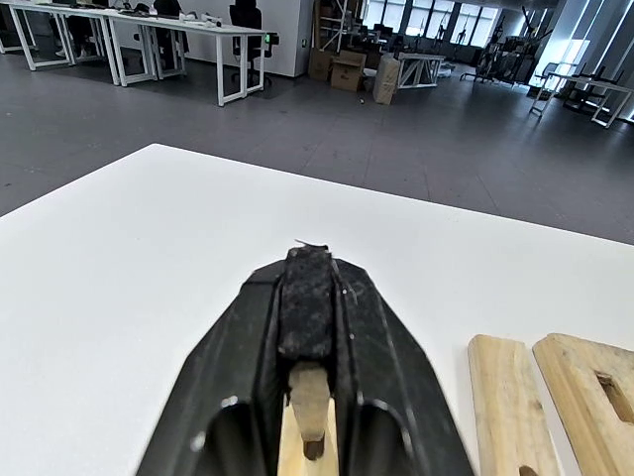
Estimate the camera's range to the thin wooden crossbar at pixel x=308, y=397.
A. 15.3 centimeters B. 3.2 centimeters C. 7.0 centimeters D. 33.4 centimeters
C
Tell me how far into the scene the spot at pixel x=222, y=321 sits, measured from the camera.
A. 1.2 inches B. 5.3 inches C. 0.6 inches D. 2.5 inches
D
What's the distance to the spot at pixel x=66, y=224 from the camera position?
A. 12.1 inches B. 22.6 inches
A
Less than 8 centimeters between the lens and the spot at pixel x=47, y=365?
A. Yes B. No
B
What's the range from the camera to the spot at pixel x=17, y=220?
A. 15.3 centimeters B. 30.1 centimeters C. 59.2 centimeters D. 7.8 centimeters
B
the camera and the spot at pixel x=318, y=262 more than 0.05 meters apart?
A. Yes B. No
A
